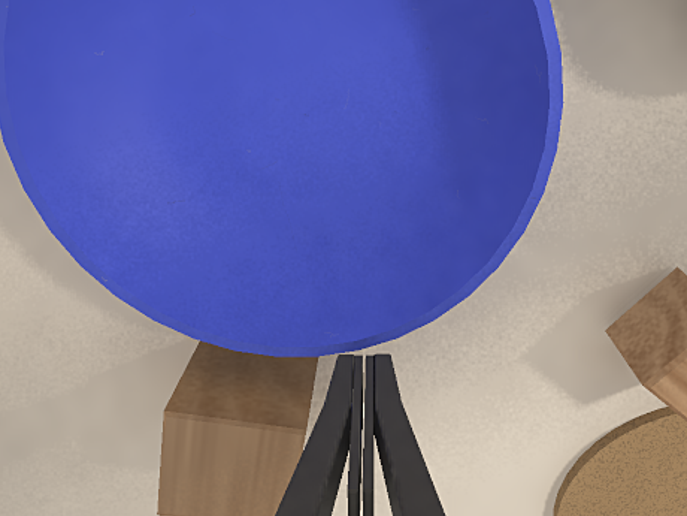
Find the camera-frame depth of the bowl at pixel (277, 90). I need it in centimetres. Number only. 14.3
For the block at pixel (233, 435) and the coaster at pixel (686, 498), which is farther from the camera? coaster
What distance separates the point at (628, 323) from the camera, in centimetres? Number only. 16.5
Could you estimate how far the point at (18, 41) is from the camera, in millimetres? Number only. 121
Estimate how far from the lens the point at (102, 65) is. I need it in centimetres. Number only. 13.6
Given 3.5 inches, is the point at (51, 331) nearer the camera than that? no
